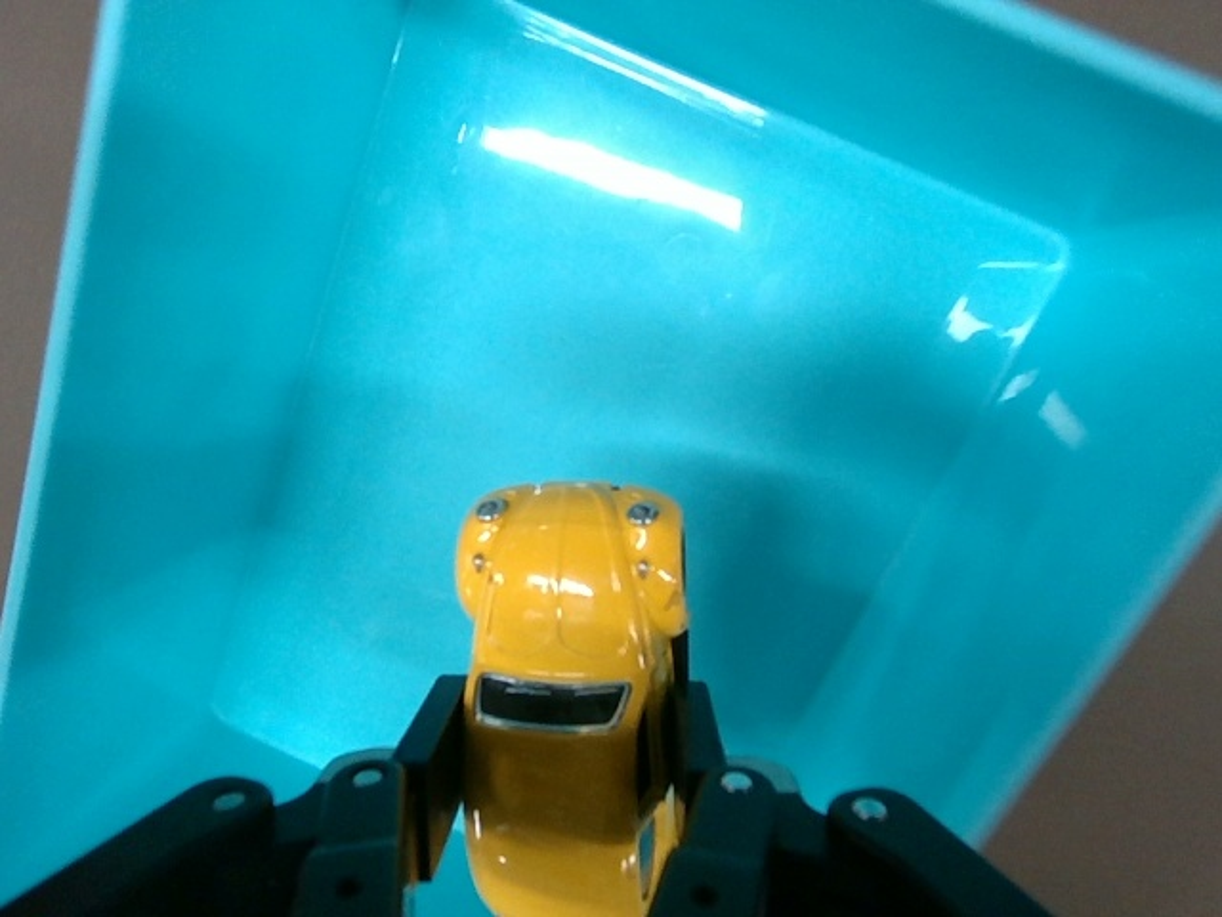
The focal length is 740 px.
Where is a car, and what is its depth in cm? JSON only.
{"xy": [564, 631], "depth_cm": 14.0}
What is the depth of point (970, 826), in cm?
19.2
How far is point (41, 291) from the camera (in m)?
0.273
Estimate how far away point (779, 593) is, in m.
0.267
